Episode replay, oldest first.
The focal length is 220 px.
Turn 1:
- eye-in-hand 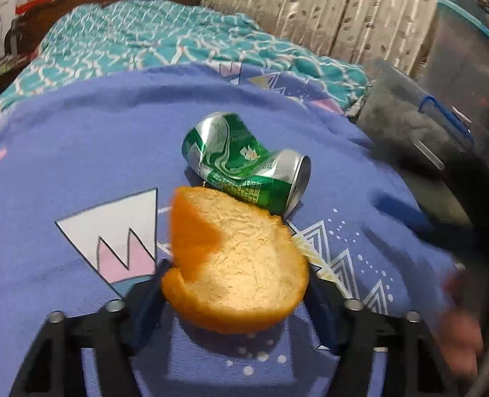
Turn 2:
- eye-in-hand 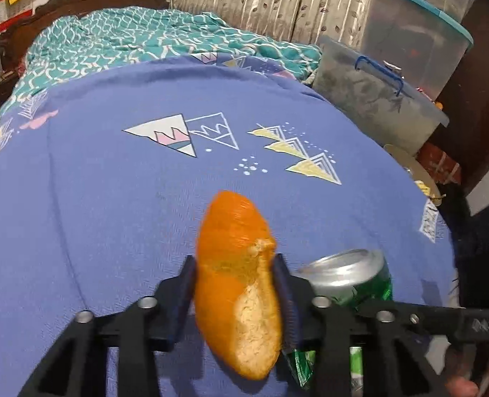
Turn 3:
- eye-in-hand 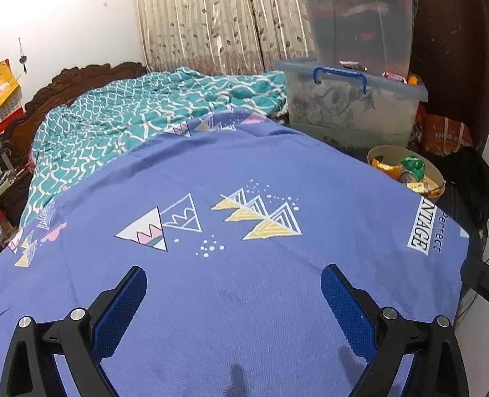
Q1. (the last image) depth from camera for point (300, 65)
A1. 52.3 cm.

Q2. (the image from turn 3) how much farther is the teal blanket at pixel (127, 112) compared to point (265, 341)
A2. 96.3 cm.

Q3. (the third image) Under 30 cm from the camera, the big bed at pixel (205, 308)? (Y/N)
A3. Y.

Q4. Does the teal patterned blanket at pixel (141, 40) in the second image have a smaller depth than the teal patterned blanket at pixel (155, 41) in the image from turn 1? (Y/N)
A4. N.

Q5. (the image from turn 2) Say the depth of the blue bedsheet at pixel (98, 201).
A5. 16.7 cm.

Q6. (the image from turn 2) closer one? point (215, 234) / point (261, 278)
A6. Point (261, 278).

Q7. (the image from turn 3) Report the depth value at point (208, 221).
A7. 32.2 cm.

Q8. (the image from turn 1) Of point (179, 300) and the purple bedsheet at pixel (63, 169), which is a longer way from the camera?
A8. The purple bedsheet at pixel (63, 169).

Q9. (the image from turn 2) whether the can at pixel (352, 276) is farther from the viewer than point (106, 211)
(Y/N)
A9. N.

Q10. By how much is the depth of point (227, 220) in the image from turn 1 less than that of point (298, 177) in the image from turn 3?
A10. 27.7 cm.

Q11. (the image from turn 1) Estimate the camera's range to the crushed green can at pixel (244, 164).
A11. 16.6 cm.

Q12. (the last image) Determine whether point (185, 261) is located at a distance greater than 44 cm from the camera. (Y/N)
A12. N.

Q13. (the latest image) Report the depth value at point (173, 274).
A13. 25.2 cm.

